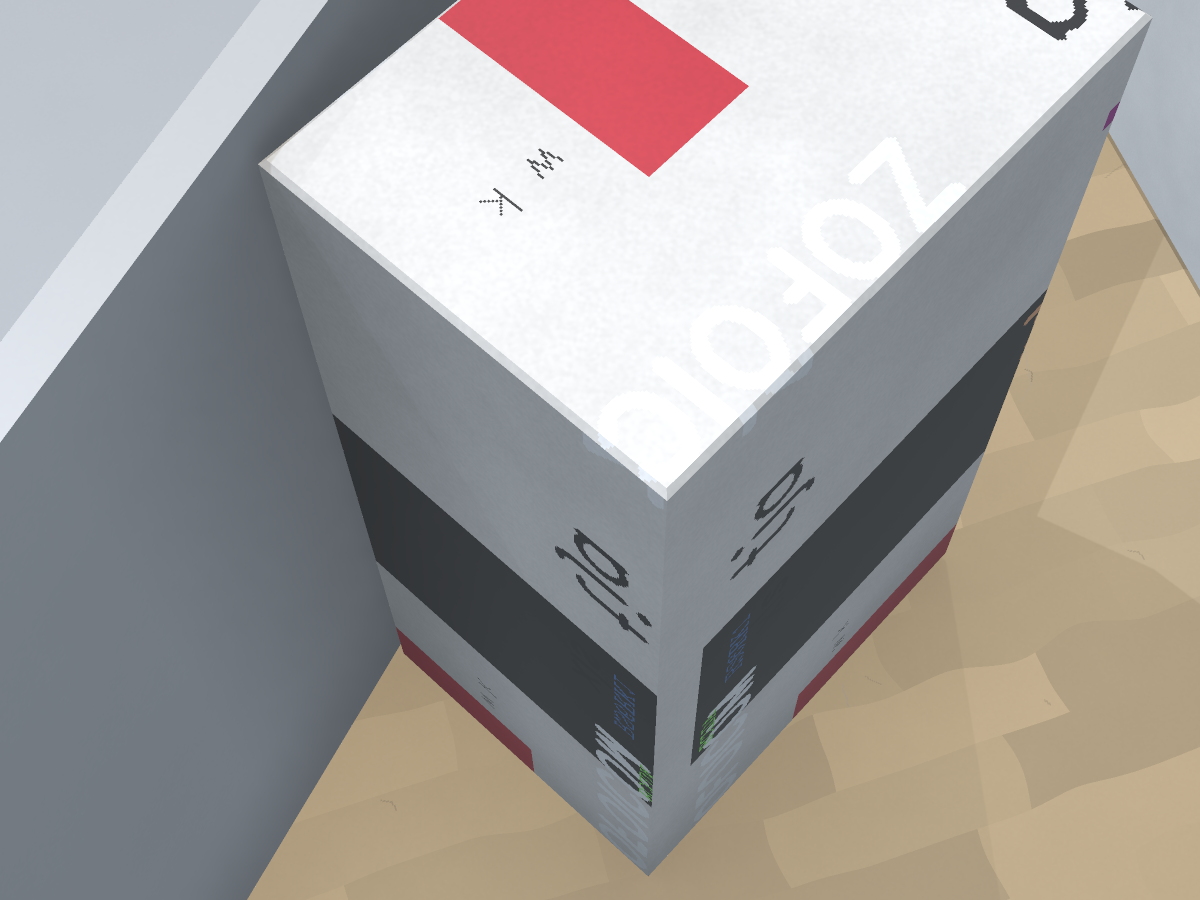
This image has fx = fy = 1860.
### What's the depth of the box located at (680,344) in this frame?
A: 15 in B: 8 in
B

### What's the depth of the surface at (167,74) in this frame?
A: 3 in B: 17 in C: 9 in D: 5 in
B

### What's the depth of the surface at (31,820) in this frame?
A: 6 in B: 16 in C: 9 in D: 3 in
C

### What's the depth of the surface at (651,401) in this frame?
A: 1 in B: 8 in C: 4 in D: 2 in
B

